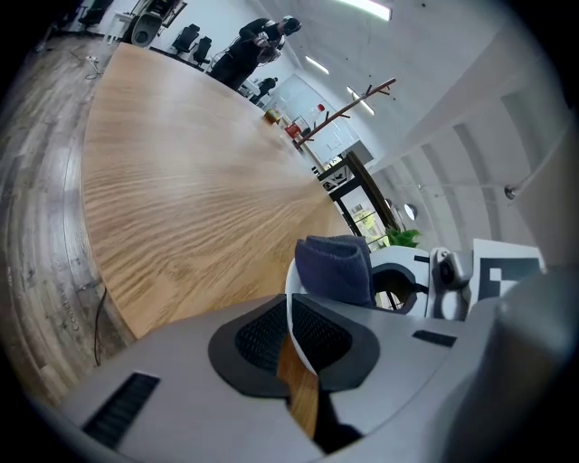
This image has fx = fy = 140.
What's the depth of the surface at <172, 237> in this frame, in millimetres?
approximately 68 mm
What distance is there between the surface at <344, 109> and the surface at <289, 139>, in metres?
approximately 0.698 m
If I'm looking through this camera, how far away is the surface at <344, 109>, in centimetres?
approximately 78.0 cm
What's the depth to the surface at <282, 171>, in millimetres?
approximately 293 mm
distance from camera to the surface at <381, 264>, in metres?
approximately 0.120 m
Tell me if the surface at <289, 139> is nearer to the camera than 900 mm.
yes
